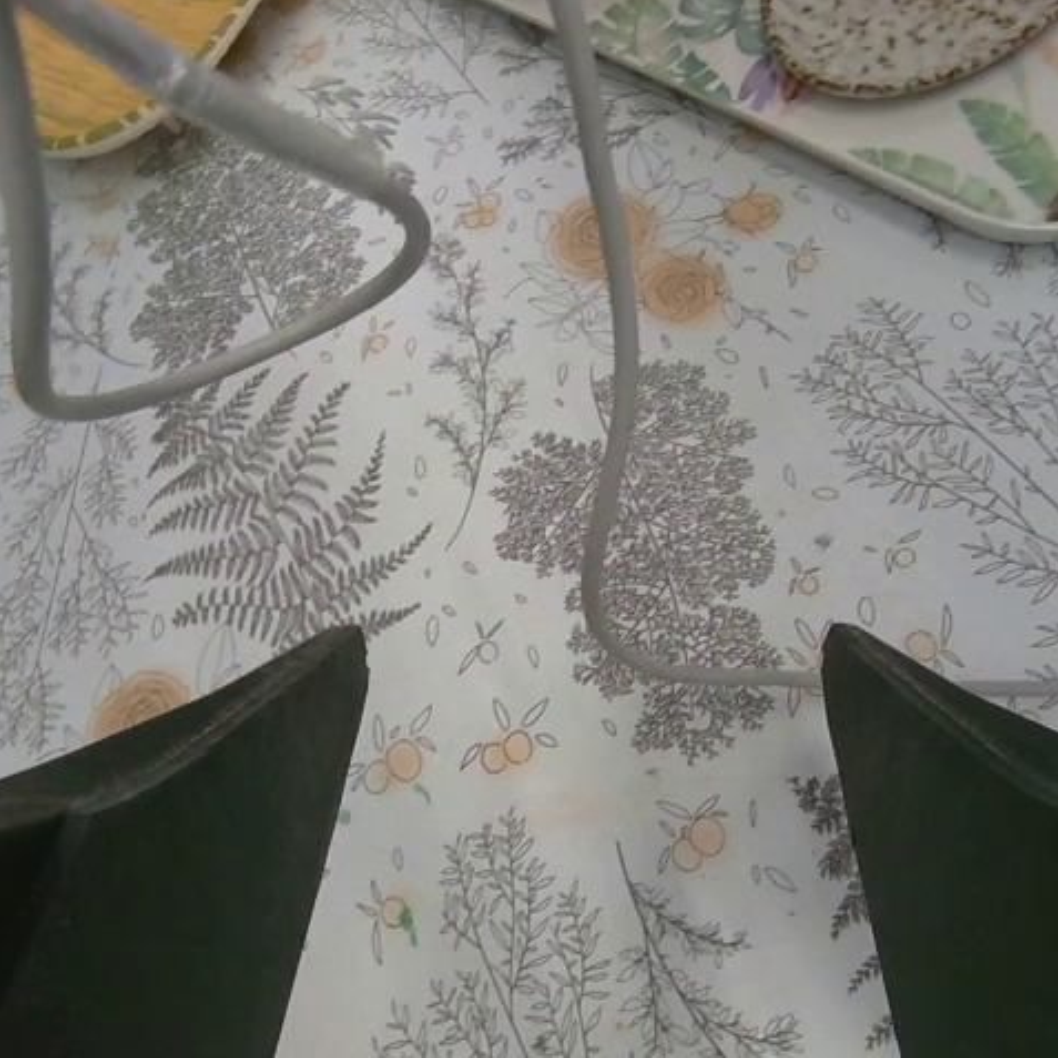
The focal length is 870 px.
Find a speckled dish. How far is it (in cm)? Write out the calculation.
Pixel: (848, 43)
Edges: (770, 45), (1021, 45)
Span in the image = 1021 − 770 = 251 px
Actual span ≈ 8.4 cm
Depth = focal length × actual span ÷ span in the image = 870 × 8.4 ÷ 251 = 29.1 cm
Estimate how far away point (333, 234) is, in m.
0.357
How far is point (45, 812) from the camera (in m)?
0.069
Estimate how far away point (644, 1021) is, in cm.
22.6
